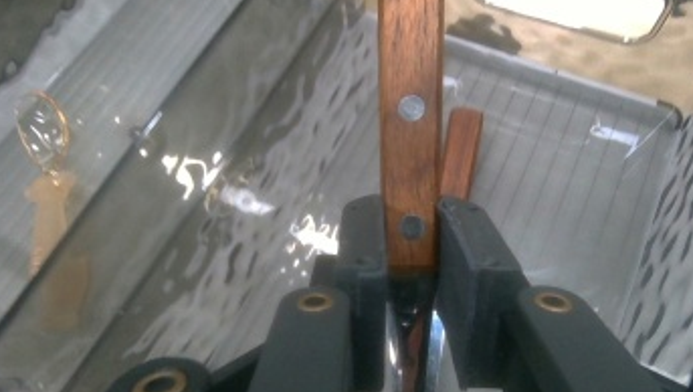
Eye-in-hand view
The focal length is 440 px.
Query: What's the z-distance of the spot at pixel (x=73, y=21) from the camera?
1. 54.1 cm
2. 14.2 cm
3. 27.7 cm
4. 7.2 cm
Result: 3
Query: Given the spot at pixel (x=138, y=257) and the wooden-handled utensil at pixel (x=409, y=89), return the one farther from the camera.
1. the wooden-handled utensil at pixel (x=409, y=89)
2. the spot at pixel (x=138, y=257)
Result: 2
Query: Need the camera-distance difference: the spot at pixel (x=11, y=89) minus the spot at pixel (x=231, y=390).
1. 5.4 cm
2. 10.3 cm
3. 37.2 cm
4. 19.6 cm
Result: 4
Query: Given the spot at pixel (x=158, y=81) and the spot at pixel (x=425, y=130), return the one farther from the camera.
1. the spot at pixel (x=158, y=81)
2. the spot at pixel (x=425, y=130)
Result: 1
